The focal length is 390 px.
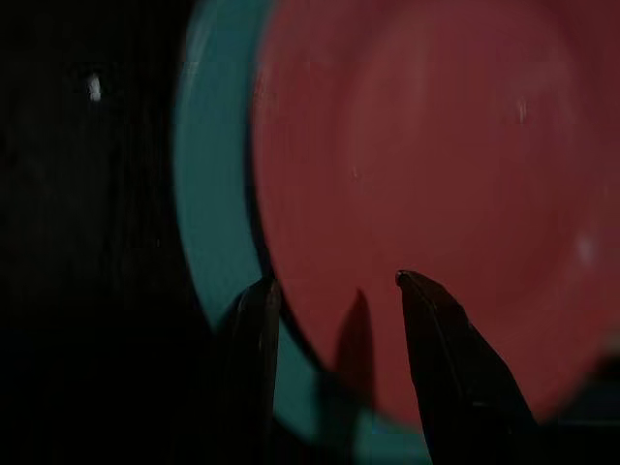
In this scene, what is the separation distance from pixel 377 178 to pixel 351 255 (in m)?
0.029

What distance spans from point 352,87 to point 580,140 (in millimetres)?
113

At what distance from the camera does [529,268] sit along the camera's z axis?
0.162 metres

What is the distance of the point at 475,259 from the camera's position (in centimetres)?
14.8

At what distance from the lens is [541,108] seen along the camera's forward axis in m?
0.158

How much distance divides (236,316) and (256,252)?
0.021 meters

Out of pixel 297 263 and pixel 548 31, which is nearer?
pixel 297 263

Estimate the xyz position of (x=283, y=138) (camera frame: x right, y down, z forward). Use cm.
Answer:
(-0.7, -2.3, 10.1)

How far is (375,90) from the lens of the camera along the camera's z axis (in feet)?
0.407

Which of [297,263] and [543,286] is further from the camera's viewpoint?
[543,286]

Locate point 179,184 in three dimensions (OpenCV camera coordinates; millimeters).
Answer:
(-32, -10, 94)

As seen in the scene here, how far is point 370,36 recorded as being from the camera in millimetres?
117

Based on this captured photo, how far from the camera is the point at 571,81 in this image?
6.29 inches

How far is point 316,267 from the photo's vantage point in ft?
0.350

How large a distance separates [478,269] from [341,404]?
0.248ft

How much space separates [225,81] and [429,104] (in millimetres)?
74

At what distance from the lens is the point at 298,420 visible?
10.8 centimetres

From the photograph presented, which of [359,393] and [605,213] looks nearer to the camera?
[359,393]

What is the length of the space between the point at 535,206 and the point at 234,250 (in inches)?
5.10

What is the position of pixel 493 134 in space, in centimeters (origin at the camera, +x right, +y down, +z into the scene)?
(7.0, -3.6, 14.9)

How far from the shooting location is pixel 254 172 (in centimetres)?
9.8
